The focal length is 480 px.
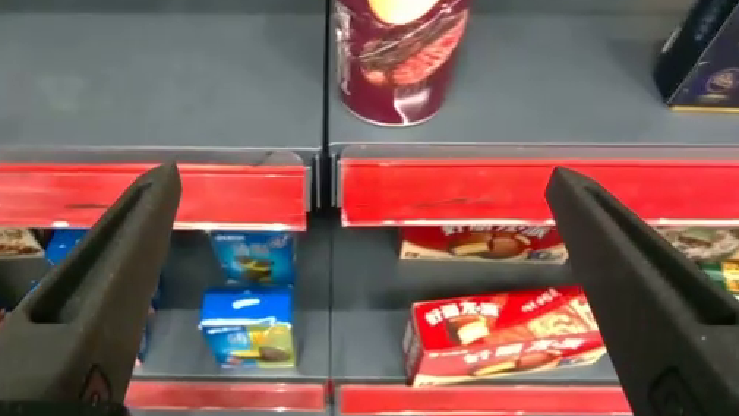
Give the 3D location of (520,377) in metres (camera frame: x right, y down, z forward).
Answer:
(0.173, 0.196, 0.576)

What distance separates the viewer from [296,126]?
0.274 metres

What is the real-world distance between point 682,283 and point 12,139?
0.318 m

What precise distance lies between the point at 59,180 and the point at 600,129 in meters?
0.304

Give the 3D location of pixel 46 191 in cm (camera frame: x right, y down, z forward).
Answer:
(-18.2, -0.9, 25.5)

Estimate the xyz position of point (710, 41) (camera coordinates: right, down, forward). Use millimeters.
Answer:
(174, -86, 256)

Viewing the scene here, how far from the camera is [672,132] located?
277mm

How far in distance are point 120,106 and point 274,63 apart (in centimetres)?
9.9

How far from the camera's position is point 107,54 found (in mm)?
311

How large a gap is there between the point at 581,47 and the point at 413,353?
0.356m

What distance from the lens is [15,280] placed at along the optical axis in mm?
589

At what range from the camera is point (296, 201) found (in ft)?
0.867

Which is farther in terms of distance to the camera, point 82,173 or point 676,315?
point 82,173

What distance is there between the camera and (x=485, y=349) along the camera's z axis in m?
0.507

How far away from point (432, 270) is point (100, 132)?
1.542 ft

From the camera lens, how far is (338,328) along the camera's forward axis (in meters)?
0.602

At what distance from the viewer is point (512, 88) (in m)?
0.295

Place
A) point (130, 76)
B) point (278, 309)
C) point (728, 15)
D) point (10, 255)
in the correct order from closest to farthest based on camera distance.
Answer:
point (728, 15) < point (130, 76) < point (278, 309) < point (10, 255)

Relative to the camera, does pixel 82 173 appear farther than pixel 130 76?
No

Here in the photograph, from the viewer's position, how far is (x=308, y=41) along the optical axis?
322mm

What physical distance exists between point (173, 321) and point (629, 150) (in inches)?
20.63

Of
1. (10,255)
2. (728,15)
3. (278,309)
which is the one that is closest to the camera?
(728,15)

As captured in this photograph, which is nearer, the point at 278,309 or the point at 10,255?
the point at 278,309
